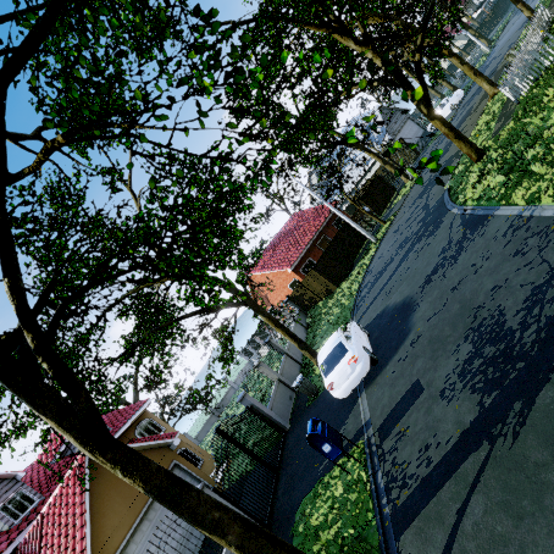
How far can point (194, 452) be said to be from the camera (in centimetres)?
2341

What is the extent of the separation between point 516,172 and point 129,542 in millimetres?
17576

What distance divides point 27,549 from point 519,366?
18016 millimetres

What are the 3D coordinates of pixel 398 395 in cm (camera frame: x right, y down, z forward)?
(308, 304, 966)

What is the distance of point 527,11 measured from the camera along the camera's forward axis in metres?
30.9

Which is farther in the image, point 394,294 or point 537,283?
point 394,294

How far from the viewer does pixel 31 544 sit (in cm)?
1421

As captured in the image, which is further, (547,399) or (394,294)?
(394,294)

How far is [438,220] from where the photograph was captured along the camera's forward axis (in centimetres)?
1750

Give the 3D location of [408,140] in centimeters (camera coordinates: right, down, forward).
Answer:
(1452, -1484, 4405)

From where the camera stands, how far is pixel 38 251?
33.6 feet

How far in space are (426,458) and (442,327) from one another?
3.94 metres

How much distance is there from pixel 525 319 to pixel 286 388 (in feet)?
44.9

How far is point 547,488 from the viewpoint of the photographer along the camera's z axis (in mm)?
4591

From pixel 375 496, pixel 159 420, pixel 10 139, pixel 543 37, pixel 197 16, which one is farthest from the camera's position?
pixel 159 420

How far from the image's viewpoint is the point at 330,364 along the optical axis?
1388 centimetres

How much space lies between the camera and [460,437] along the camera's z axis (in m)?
6.60

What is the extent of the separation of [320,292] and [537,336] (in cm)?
2446

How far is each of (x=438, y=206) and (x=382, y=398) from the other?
1212 cm

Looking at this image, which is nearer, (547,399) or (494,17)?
(547,399)

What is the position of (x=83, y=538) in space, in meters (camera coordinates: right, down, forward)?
(-5.93, 8.07, 11.55)

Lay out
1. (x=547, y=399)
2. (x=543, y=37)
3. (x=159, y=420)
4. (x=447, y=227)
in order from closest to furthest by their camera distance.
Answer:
(x=547, y=399), (x=447, y=227), (x=543, y=37), (x=159, y=420)

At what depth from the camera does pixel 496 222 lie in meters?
11.6
